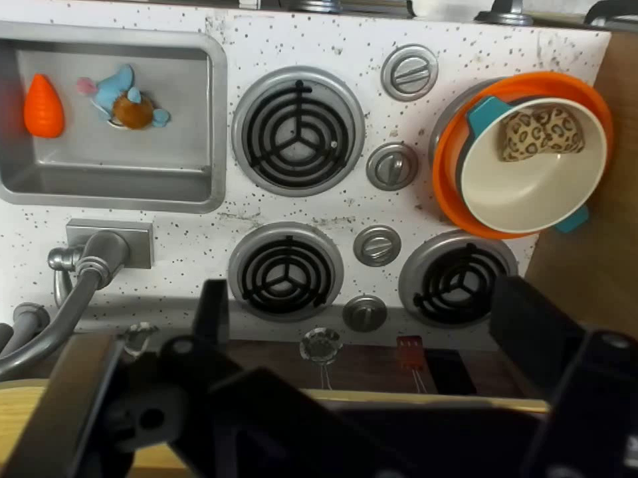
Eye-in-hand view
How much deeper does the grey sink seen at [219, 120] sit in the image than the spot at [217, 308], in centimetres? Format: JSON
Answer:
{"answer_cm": 35.8}
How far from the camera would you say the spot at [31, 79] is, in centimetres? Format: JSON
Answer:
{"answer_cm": 51.3}
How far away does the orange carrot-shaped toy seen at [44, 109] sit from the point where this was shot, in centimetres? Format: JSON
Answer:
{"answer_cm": 51.7}
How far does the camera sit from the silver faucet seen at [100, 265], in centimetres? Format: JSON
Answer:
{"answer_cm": 47.2}
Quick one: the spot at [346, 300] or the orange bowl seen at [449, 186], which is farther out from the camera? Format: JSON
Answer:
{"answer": "spot at [346, 300]"}
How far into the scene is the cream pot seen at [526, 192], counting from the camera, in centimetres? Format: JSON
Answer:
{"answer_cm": 50.8}
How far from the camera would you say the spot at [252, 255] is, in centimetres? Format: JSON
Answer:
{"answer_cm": 55.0}
